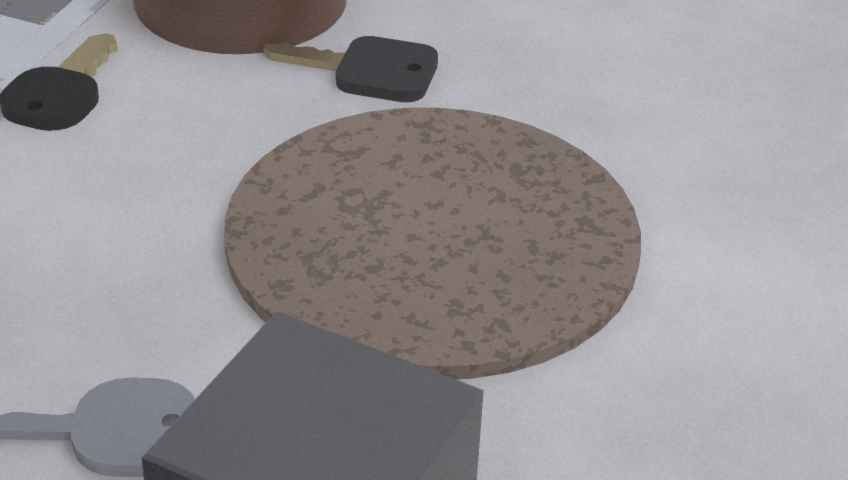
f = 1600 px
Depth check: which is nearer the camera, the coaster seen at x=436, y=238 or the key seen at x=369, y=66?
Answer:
coaster
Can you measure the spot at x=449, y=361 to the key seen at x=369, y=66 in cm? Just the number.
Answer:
11.7
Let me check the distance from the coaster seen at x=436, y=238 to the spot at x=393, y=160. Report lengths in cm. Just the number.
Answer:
3.2
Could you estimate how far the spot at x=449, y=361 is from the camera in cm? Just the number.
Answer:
34.0
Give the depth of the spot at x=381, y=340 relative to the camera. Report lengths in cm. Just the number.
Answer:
34.5
